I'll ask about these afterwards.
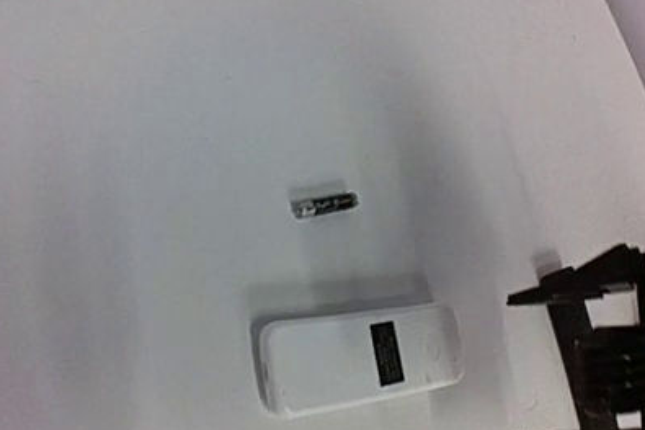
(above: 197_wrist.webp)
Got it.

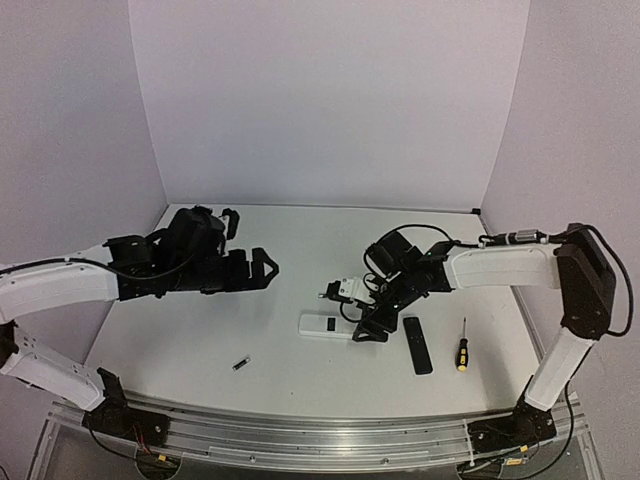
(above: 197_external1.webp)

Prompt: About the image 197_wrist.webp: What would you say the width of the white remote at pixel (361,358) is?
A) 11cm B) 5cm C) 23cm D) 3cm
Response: B

